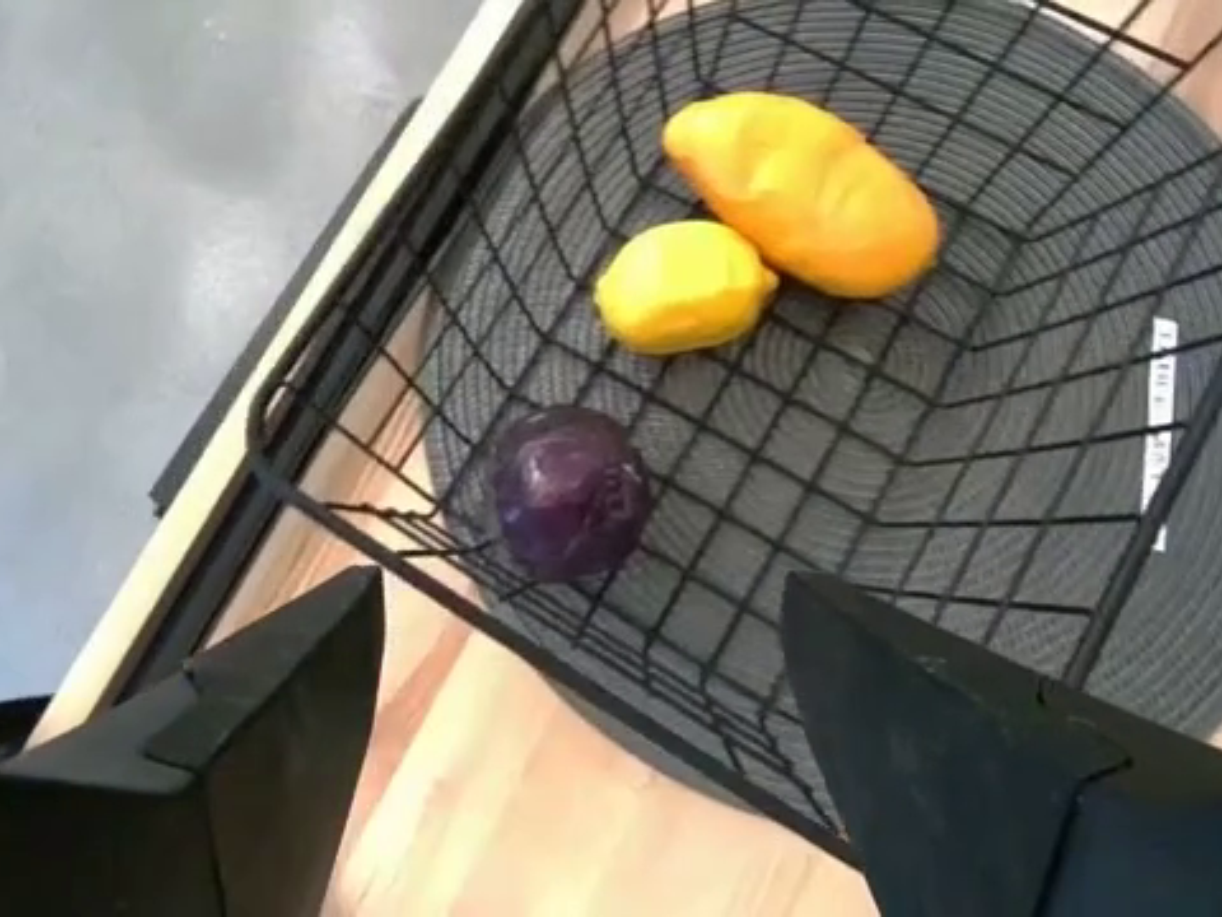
Does the lemon at (686, 284) fit in 0.1 m of space side to side?
[A] Yes [B] No
[A] Yes
Does the purple plum at (571, 490) fit in 0.04 m of space side to side?
[A] Yes [B] No
[B] No
Please estimate the real-world length of the lemon at (686, 284), taking its longest visible dimension.
[A] 0.07 m [B] 0.04 m
[A] 0.07 m
If you measured straight from the orange-yellow mango at (805, 189) to the purple plum at (571, 490) with a ruler, what would you get?
[A] 0.15 m [B] 0.06 m [C] 0.04 m [D] 0.09 m
[A] 0.15 m
How far does the lemon at (686, 284) lie from the point of view of this shot?
[A] 1.14 m [B] 0.74 m [C] 0.31 m [D] 0.48 m
[C] 0.31 m
